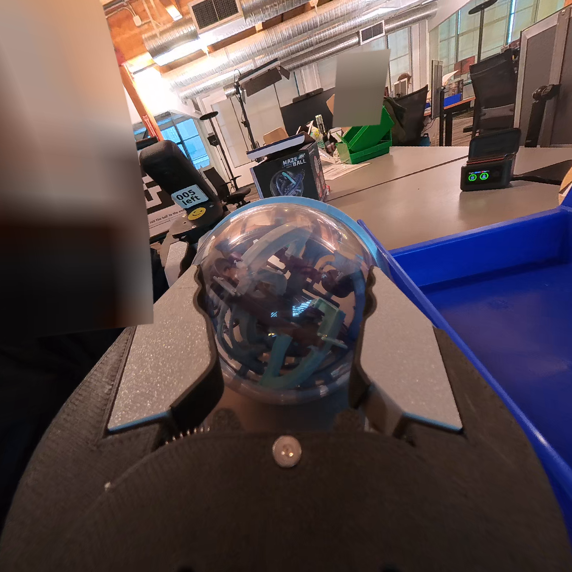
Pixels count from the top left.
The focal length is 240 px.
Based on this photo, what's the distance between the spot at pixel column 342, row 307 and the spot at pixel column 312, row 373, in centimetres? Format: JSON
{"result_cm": 4.3}
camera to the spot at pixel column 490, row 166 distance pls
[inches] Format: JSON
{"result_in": 17.6}
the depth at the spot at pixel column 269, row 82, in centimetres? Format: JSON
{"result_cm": 150.5}
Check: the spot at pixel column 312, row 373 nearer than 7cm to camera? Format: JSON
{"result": false}
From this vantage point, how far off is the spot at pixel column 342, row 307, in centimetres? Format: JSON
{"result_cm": 13.7}
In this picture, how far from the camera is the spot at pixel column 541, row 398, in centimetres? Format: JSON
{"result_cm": 15.9}
